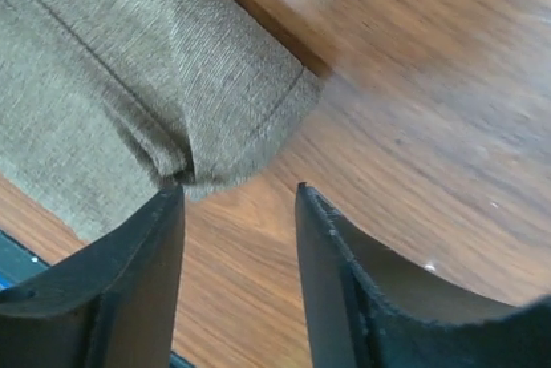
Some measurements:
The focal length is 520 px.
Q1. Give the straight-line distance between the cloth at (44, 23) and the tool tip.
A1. 0.115m

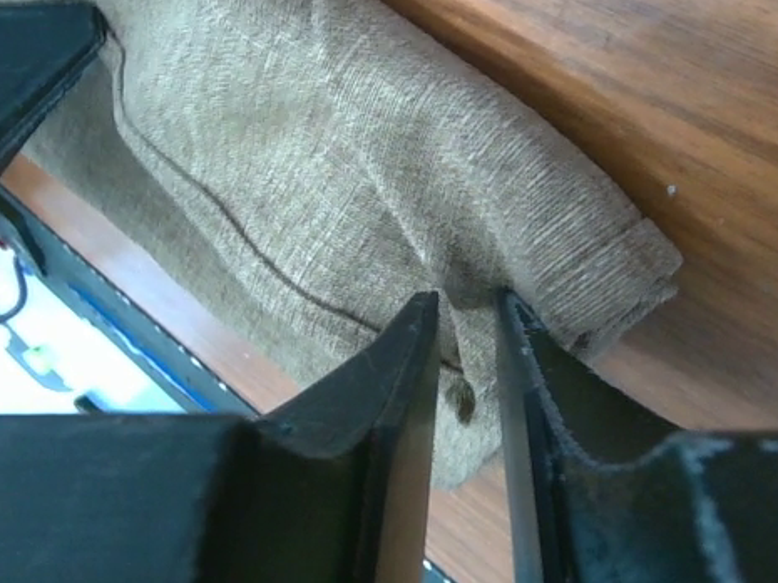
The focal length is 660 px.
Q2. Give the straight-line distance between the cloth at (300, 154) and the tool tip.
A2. 0.051m

